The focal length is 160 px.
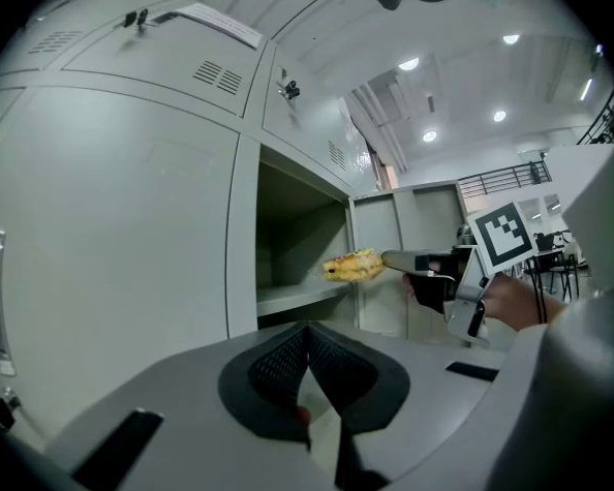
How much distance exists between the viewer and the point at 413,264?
0.175 metres

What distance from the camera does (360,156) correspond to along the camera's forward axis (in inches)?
25.39

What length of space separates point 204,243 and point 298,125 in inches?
10.22

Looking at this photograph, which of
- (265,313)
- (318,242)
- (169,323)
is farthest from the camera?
(318,242)

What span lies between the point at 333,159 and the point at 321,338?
0.340 metres

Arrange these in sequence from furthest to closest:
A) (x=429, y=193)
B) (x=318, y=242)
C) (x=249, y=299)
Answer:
1. (x=318, y=242)
2. (x=429, y=193)
3. (x=249, y=299)

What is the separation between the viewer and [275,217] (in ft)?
1.693

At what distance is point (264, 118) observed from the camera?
18.5cm

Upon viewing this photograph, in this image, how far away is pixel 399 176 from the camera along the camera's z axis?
5.371 metres

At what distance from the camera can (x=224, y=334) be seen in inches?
4.62

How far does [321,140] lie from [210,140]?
244 millimetres

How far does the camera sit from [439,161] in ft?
14.148

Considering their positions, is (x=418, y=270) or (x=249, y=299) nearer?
(x=249, y=299)

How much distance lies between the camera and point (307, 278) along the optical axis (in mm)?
487

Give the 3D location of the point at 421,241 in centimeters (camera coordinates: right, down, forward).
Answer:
(22.9, -0.9, 27.4)

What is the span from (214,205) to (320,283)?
1.212 ft

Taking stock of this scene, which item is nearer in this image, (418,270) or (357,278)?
(418,270)

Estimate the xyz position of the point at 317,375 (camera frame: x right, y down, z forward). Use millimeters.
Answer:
(8, 87, 86)

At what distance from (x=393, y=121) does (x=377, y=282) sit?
5406mm

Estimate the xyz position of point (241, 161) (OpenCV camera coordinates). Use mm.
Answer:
(-72, -93, 153)

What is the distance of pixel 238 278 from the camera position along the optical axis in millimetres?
137

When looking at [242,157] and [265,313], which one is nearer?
[242,157]

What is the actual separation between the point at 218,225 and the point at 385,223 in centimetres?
31.4
